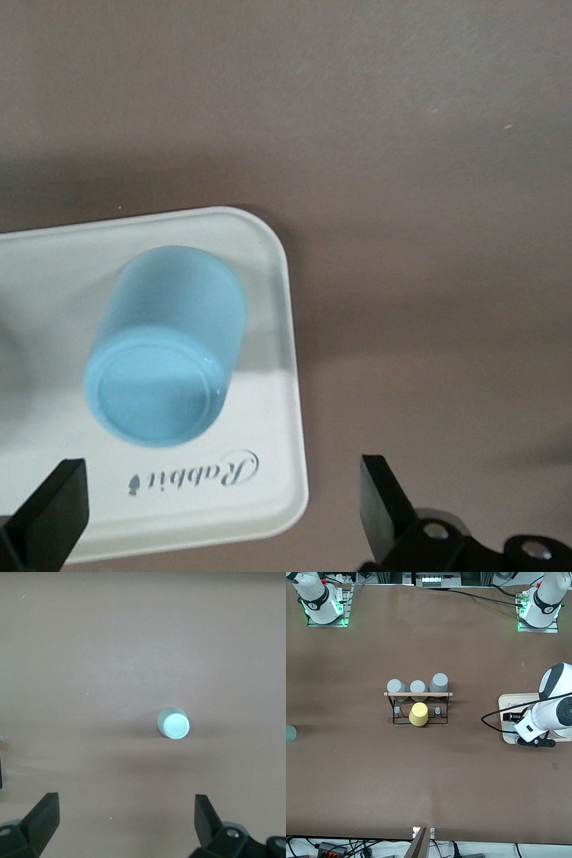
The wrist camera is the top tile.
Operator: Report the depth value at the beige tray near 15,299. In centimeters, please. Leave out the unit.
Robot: 25.2
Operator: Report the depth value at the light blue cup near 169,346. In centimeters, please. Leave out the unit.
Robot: 17.8
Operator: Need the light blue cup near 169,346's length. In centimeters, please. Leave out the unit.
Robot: 9.9
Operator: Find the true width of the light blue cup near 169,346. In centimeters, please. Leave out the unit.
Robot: 6.0
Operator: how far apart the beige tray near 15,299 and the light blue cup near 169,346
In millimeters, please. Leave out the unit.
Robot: 125
